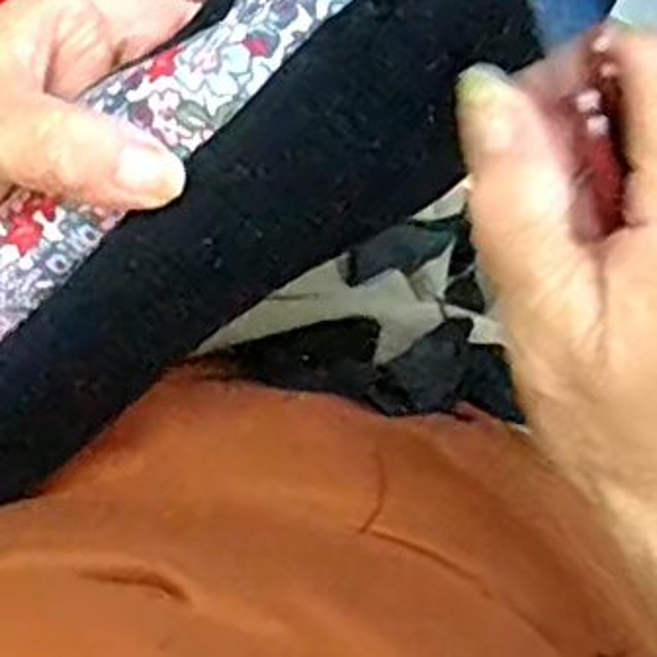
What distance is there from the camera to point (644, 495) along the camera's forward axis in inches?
10.12

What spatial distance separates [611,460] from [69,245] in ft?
0.452

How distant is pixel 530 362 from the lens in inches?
9.69

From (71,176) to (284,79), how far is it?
5.3cm

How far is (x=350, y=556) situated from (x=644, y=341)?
133 millimetres

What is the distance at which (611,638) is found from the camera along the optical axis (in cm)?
37.1

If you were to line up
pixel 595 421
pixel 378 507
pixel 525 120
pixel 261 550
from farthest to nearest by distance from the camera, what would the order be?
1. pixel 378 507
2. pixel 261 550
3. pixel 595 421
4. pixel 525 120

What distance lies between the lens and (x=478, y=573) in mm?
345

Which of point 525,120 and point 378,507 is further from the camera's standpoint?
point 378,507

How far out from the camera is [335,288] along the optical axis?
0.493m

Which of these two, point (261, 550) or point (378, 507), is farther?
point (378, 507)

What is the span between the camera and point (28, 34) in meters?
0.276

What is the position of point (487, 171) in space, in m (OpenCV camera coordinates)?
(0.032, -0.032, 0.226)

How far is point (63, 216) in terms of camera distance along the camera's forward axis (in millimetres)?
270

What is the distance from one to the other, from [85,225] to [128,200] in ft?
0.067

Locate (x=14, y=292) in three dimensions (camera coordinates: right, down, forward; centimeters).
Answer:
(-7.9, -0.9, 28.2)

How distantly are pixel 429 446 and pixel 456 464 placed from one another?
0.014m

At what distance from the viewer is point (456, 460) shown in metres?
0.404

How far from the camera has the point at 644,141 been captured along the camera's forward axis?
0.758ft

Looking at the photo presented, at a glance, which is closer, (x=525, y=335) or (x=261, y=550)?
(x=525, y=335)

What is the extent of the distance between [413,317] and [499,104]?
28.3 cm

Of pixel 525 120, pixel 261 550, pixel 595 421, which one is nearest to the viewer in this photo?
pixel 525 120

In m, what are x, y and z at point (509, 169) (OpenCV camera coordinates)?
(0.036, -0.032, 0.224)
